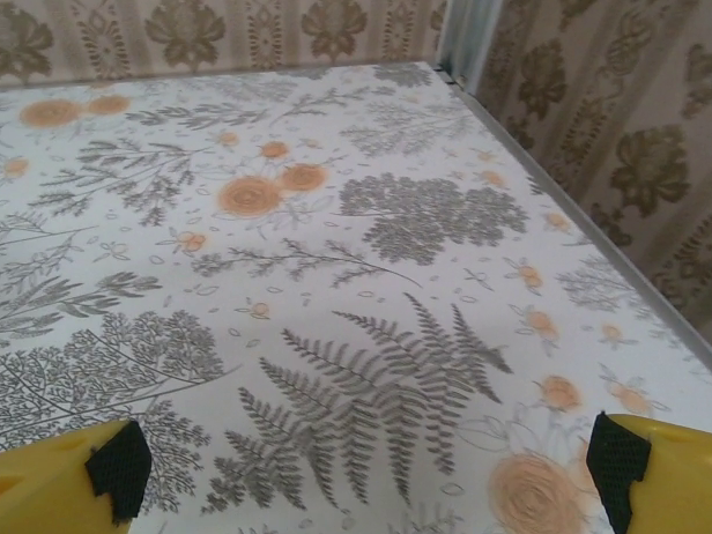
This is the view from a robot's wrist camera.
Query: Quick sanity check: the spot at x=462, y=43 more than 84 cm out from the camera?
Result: no
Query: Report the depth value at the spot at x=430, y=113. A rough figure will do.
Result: Maybe 40 cm.
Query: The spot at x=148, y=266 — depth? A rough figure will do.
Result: That's 26 cm.
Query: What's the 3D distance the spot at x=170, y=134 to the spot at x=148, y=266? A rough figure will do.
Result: Roughly 13 cm in a straight line.
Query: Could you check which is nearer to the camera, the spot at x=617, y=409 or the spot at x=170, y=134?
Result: The spot at x=617, y=409.
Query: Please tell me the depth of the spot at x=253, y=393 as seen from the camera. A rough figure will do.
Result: It's about 21 cm away.
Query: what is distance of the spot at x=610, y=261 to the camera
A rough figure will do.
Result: I'd estimate 29 cm.
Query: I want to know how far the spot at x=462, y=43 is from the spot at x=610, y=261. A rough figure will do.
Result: Around 31 cm.
